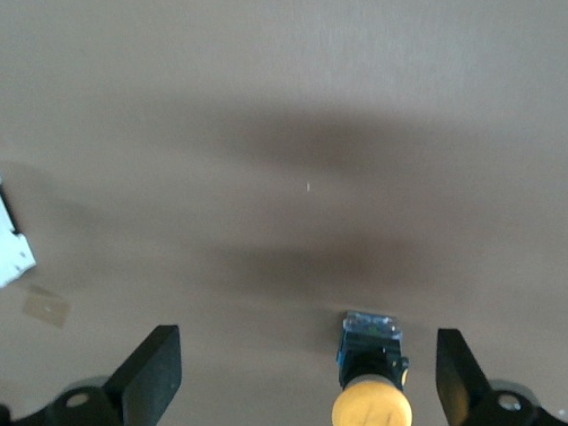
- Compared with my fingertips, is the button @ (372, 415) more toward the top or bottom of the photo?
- bottom
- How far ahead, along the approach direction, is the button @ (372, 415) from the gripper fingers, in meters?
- 0.039 m
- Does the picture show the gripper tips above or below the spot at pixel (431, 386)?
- above
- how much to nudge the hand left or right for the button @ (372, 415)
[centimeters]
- right by 2.6 cm
